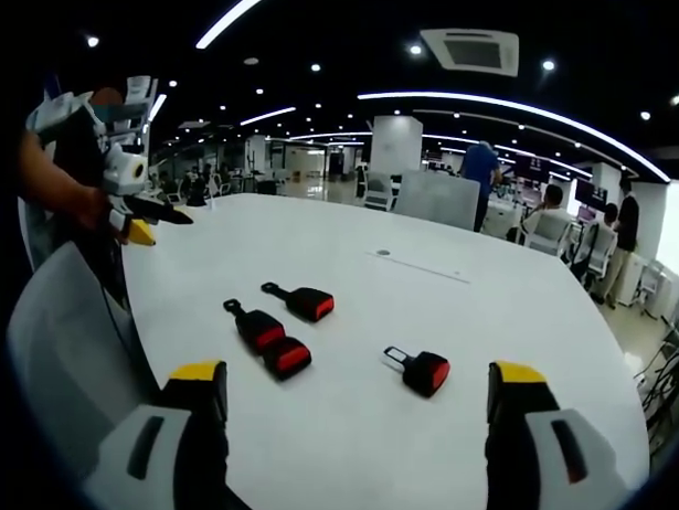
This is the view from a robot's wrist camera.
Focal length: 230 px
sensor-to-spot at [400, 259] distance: 23.7 inches.
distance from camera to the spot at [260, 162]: 232.2 inches.
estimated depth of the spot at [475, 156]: 85.5 inches.
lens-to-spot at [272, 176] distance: 231.4 inches.
